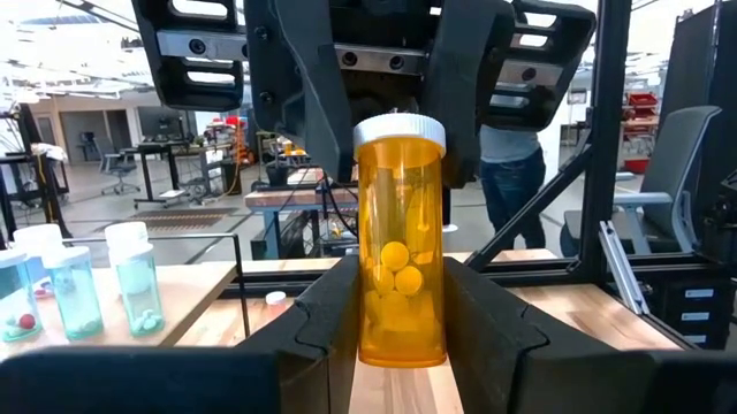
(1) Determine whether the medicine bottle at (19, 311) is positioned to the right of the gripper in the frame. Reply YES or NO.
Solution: NO.
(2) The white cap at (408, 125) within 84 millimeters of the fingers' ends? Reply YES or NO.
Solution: YES.
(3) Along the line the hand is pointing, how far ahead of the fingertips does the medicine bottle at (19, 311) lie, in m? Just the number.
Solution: 0.128
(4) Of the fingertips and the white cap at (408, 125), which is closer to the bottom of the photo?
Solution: The fingertips.
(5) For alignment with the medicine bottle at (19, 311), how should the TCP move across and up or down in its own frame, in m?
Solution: 0.264 to the left; 0.104 down
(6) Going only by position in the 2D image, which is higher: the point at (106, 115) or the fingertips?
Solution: The point at (106, 115).
